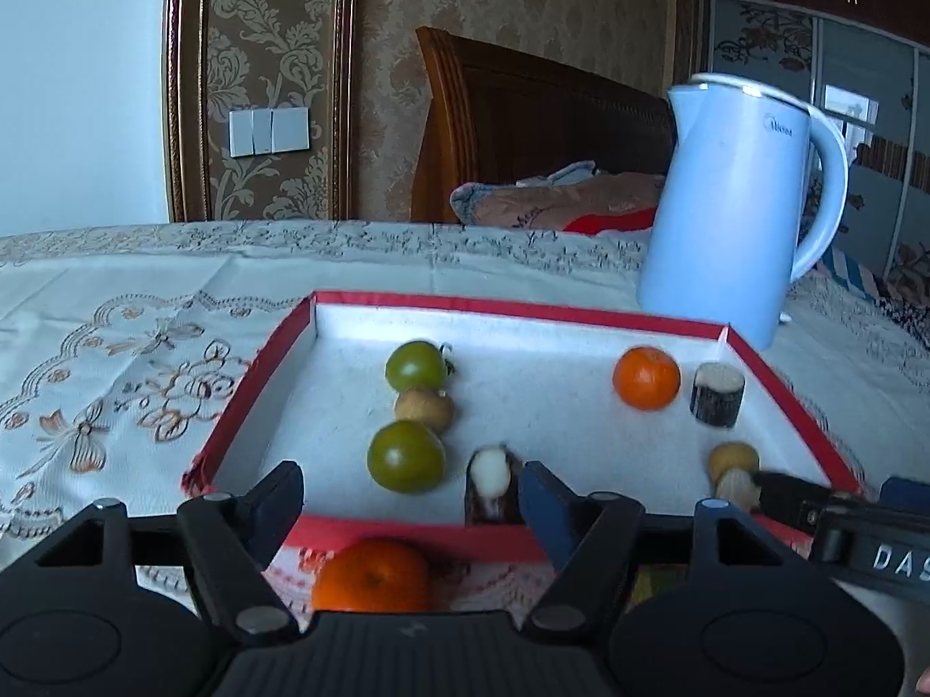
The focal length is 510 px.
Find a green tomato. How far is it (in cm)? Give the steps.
Position in the image: (407, 459)
Endpoints: (366, 456), (445, 456)
Size in the image = 445 - 366 = 79 px
True size ≈ 3.6 cm
Depth = focal length × true size / size in the image = 510 × 3.6 / 79 = 23.2 cm
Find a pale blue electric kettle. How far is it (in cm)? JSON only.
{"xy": [722, 258], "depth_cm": 36.9}
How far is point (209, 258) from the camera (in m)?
0.493
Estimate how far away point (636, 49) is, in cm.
191.3
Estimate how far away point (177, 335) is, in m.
0.354
